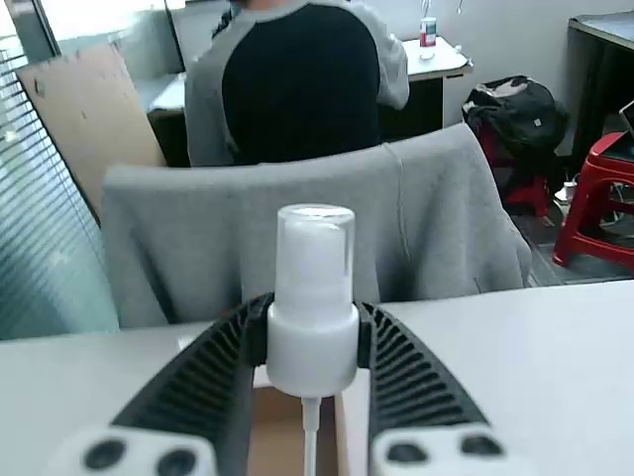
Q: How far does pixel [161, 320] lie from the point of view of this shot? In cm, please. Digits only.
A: 62.1
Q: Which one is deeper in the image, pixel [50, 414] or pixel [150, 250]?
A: pixel [150, 250]
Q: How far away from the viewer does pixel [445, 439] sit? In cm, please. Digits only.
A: 7.5
